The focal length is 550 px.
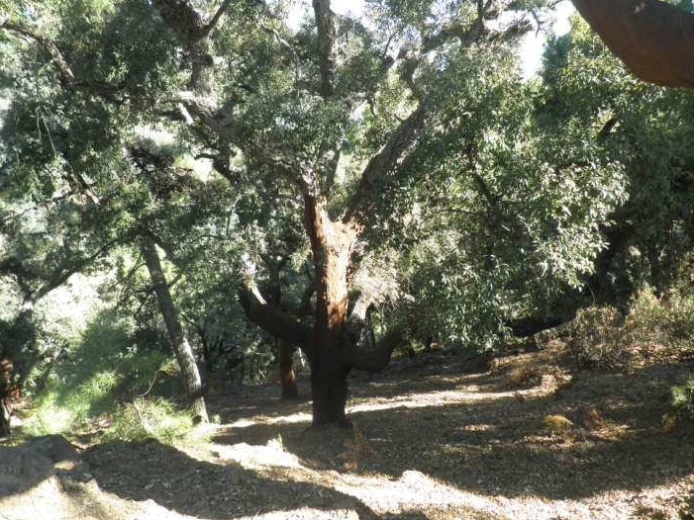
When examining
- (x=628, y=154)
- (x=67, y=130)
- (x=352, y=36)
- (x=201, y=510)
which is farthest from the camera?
(x=352, y=36)

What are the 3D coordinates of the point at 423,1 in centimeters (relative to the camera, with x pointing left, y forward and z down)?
(-129, 923, -437)

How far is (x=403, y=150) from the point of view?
7.73 m

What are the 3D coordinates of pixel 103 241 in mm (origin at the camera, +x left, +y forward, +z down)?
(4954, 11234, -373)

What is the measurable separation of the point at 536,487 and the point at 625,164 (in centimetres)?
376

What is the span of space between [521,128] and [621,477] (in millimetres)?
4171

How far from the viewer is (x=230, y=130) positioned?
7.61 meters

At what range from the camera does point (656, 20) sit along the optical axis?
3437 millimetres

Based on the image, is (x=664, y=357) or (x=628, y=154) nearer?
(x=628, y=154)

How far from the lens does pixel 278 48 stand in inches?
423

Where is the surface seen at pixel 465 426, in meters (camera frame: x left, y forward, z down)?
(-1.92, 8.84, 2.69)

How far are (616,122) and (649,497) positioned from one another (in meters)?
4.10

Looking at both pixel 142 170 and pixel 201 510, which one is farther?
pixel 142 170

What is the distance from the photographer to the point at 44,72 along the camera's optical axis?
7.82m

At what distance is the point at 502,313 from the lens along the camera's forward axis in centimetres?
652

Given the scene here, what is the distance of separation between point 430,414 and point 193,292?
19.5 feet

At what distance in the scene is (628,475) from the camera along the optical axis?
5.85m

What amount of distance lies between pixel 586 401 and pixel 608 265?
2.24 m

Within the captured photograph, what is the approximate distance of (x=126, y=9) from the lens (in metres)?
8.47

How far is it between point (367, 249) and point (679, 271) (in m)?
4.65

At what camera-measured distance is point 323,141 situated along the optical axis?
755 cm

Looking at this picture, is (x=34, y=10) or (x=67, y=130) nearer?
(x=34, y=10)

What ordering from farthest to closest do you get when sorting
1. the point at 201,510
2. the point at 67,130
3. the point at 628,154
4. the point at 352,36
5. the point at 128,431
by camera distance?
the point at 352,36 > the point at 67,130 > the point at 128,431 > the point at 628,154 > the point at 201,510
